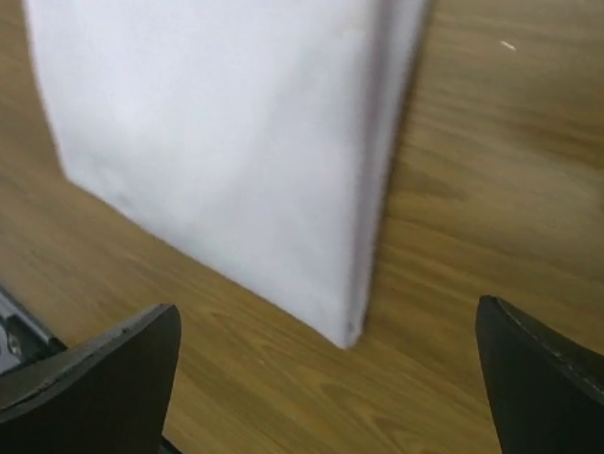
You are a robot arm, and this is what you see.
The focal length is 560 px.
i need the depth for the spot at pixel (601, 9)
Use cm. Estimated at 14.5 cm.
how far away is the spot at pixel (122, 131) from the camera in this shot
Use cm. The camera is 29.6 cm from the spot at pixel (122, 131).
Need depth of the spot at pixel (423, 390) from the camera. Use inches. That's 9.7 in.
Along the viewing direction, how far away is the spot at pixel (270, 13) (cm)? Its depth is about 20.6 cm.
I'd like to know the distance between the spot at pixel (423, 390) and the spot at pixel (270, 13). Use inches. Estimated: 6.7 in.
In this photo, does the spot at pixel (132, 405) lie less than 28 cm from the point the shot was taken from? Yes.
